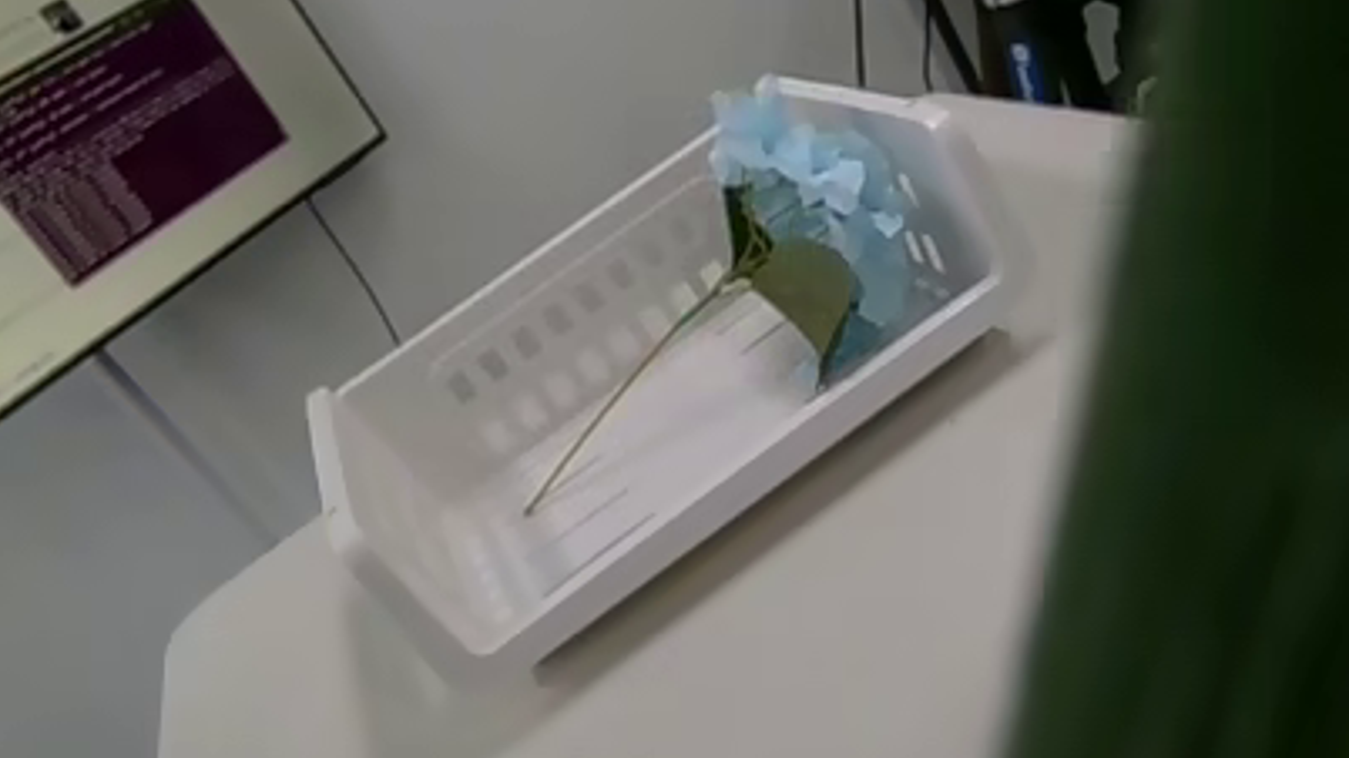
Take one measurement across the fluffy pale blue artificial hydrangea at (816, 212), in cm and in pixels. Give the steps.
Real span ~ 7.3 cm
Edge pixels: (777, 236), (890, 169)
Apparent span = sqrt((890 - 777)**2 + (236 - 169)**2) = 131 px
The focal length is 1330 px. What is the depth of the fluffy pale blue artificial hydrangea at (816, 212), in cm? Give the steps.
Depth = focal length * real span / apparent span = 1330 * 7.3 / 131 = 74.1 cm
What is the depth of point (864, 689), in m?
0.54
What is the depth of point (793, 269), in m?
0.74
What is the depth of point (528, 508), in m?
0.82
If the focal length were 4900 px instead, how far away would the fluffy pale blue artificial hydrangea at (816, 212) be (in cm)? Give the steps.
Depth = focal length * real span / apparent span = 4900 * 7.3 / 131 = 273.1 cm
